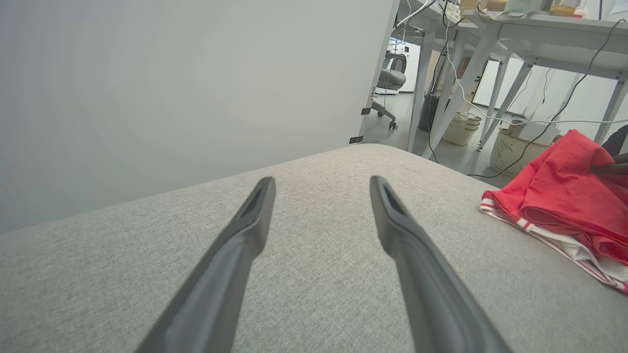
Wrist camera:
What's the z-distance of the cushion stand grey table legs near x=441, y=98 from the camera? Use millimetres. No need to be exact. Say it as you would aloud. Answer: One thousand one hundred seventy-five millimetres.
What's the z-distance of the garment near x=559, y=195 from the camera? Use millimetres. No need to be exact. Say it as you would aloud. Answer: Two hundred ninety-one millimetres.
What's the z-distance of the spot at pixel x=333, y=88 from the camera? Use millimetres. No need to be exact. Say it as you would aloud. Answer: Six hundred twenty millimetres.
